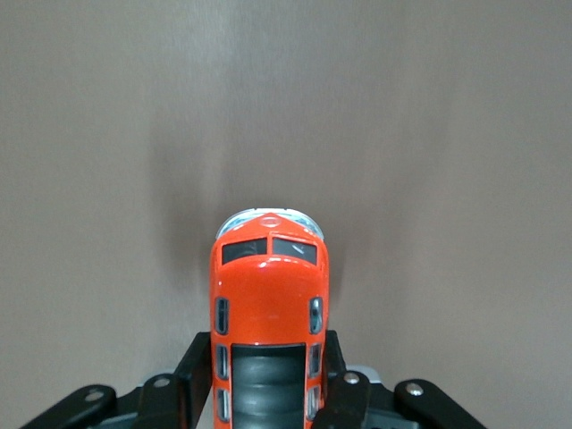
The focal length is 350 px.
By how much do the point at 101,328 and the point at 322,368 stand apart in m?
0.112

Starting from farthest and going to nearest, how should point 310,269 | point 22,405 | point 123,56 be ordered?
point 22,405 → point 123,56 → point 310,269

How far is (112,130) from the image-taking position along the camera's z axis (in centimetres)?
15.8

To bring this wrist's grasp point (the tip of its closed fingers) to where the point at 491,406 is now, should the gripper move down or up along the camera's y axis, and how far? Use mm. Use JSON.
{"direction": "down", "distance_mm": 46}

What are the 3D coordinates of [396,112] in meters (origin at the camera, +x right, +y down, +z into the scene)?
(0.052, -0.052, 0.168)

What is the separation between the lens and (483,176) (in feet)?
0.580

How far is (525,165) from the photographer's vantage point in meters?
0.178

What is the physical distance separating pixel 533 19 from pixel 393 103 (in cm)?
7.9

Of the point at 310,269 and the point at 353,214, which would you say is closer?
the point at 310,269

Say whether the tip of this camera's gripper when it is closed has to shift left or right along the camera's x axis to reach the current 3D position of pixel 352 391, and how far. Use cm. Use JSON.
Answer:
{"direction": "right", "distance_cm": 3.0}

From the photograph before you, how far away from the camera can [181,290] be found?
0.172m

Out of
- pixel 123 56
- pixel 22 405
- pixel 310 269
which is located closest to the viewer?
pixel 310 269

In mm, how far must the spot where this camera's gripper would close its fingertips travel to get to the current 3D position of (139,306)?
67

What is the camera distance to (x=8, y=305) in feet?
0.543

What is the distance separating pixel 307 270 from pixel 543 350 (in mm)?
165

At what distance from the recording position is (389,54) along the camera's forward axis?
163 mm

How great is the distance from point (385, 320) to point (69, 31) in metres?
0.203

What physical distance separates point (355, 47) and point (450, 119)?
0.059 metres

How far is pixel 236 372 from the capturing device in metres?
0.125

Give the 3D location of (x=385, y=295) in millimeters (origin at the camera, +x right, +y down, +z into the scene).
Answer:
(51, 41, 182)

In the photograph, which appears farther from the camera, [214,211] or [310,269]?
[214,211]

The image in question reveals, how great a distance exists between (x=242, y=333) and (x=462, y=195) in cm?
13.0

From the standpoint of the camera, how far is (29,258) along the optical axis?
0.163m

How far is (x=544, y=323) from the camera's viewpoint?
19.3 centimetres

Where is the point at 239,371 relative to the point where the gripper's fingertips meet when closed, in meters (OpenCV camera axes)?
(-0.008, -0.007, -0.039)

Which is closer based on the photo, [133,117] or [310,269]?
[310,269]

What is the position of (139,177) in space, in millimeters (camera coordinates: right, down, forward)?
(-70, -19, 162)
